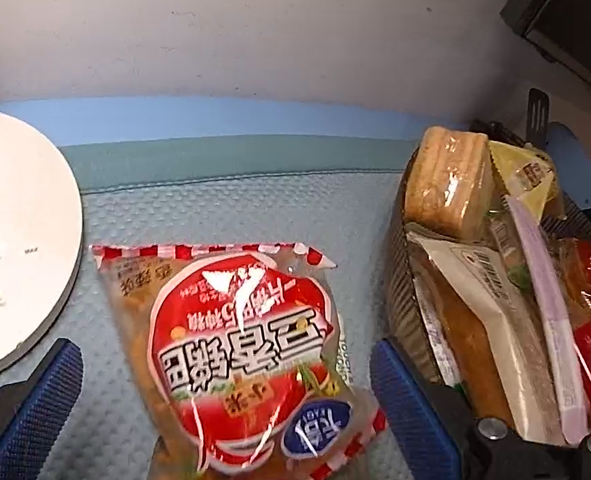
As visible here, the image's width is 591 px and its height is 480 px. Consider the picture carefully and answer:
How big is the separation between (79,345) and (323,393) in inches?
4.04

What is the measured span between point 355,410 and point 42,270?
0.137 meters

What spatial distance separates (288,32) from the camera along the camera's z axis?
10.74 inches

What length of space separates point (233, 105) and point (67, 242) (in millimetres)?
177

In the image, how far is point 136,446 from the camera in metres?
0.145

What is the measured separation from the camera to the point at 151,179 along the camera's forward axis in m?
0.218

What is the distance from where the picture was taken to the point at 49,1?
0.176 m

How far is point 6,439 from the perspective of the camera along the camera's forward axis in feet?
0.197

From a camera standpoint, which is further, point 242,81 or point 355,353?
point 242,81

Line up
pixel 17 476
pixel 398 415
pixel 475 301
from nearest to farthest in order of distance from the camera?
1. pixel 17 476
2. pixel 398 415
3. pixel 475 301

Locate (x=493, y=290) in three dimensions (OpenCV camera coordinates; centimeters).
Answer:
(8.7, 2.2, 16.8)

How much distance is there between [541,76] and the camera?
1.462ft

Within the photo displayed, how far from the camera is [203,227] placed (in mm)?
216

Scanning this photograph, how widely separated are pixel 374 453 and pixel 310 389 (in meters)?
0.082

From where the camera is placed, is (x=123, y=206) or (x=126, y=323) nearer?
(x=126, y=323)

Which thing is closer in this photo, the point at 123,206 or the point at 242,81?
the point at 123,206

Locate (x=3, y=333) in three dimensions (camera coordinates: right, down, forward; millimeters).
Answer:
(-111, 38, 130)

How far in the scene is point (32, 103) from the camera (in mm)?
220

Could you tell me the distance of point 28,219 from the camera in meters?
0.159

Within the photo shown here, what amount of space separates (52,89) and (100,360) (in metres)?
0.180

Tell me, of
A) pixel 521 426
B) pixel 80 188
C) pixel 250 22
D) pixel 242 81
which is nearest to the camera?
pixel 521 426

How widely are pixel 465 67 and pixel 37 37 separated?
1.251 ft

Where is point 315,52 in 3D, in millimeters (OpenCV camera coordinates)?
(19, -142, 297)
